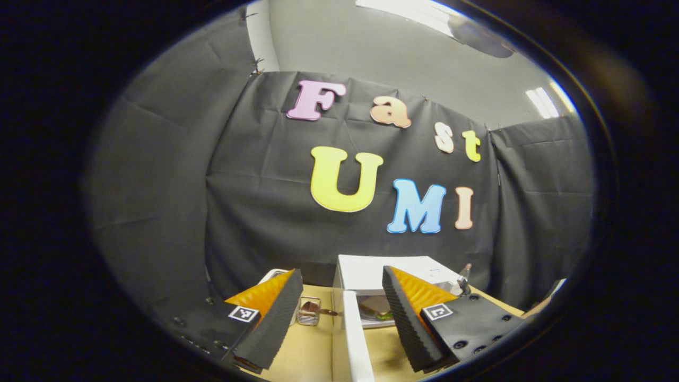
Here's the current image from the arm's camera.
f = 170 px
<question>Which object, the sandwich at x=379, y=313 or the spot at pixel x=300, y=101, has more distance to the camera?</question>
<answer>spot at pixel x=300, y=101</answer>
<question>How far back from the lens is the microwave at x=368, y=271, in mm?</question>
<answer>495</answer>
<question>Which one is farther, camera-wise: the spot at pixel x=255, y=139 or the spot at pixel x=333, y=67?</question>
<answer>spot at pixel x=333, y=67</answer>
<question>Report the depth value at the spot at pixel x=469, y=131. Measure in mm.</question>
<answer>993</answer>
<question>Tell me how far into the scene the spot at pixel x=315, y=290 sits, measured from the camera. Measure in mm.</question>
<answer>669</answer>
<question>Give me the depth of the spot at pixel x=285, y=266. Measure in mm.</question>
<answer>687</answer>
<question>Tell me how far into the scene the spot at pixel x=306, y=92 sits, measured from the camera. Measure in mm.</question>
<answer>811</answer>
